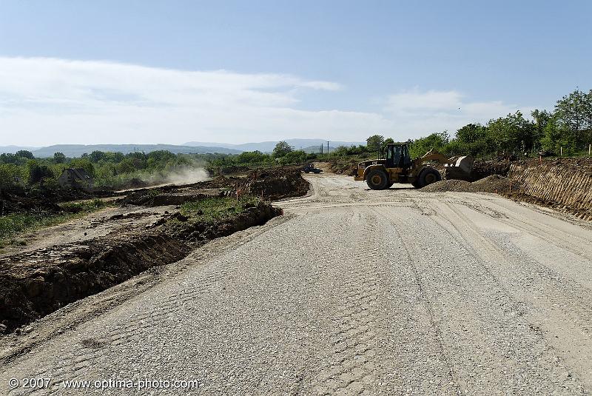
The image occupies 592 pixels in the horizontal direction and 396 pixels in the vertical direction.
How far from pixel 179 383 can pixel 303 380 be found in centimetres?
132

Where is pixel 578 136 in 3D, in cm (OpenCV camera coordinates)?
(2396, -521, 3959)

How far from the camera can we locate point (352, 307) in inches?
287

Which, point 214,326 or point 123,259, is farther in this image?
point 123,259

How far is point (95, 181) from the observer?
160 ft

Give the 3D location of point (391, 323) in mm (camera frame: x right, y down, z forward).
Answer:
(1350, 1775, 6621)

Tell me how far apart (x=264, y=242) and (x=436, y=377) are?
7603 mm

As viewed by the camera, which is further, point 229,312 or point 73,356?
point 229,312

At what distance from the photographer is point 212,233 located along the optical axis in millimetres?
13328

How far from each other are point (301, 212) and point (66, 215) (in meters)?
10.4

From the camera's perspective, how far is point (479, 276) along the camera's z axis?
29.6ft

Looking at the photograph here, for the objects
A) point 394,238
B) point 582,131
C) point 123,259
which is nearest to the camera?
point 123,259

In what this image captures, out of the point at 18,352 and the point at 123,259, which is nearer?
the point at 18,352

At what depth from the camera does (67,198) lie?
2962 centimetres

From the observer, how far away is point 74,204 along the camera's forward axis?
25391 millimetres

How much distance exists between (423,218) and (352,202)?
21.5 ft

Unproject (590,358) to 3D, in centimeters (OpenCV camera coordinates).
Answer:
(348, 190, 551)

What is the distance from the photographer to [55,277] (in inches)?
307

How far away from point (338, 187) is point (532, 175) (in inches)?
485

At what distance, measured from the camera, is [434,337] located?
611 centimetres

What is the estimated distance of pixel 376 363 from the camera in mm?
5422

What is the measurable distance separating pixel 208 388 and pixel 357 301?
10.8ft

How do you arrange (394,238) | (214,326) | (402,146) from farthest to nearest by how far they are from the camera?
(402,146), (394,238), (214,326)
